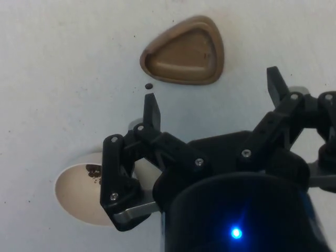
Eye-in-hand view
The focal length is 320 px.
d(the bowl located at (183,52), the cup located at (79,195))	10 in
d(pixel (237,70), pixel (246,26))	2 in
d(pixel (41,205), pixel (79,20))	13 in
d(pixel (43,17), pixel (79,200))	10 in
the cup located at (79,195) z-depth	19 in
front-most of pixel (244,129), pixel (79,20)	pixel (79,20)
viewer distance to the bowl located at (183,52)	15 in
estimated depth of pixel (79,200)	19 in
